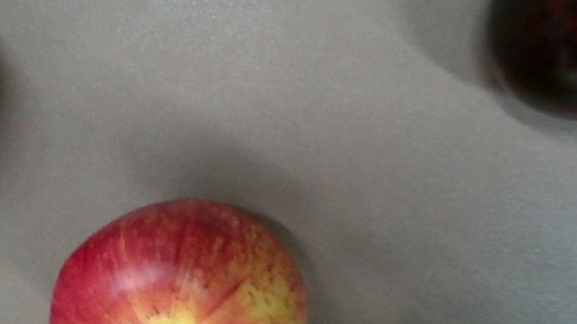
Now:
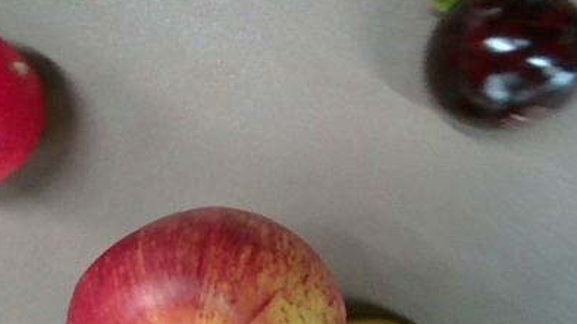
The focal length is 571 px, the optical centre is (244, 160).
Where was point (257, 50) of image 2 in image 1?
[249, 2]
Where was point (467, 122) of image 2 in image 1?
[541, 109]
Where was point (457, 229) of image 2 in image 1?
[510, 251]
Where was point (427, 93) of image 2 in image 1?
[484, 66]
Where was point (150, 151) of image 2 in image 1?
[99, 137]
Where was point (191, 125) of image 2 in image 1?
[156, 103]
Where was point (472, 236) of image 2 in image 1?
[529, 261]
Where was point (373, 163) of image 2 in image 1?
[402, 160]
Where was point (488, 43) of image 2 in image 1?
out of view
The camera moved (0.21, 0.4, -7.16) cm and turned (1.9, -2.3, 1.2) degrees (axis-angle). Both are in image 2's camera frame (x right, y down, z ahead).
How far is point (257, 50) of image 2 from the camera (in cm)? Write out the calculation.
Match in image 1: (249, 2)
Lens distortion: small
Corrected for the turn = (249, 2) rotated by (-1.9, 2.3, -1.2) degrees = (269, 22)
Shift in y = 22 - 50 = -28 px
Pixels from centre = 22 - 160 = -138 px
Depth = (focal length × move down - pixels from centre × move ahead) / shift = (571 × 0.4 - (-138) × (-7.16)) / (-28) = (228.4 - 988.08) / (-28) = -759.68 / (-28) = 27.1 cm
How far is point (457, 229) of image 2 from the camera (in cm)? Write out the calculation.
Match in image 1: (510, 251)
Lens distortion: small
Corrected for the turn = (510, 251) rotated by (-1.9, 2.3, -1.2) degrees = (542, 267)
Shift in x = 542 - 457 = 85 px
Pixels from centre = 542 - 244 = 298 px
Depth = (focal length × move right - pixels from centre × move ahead) / shift = (571 × 0.21 - 298 × (-7.16)) / 85 = (119.91 - (-2133.68)) / 85 = 2253.59 / 85 = 26.5 cm
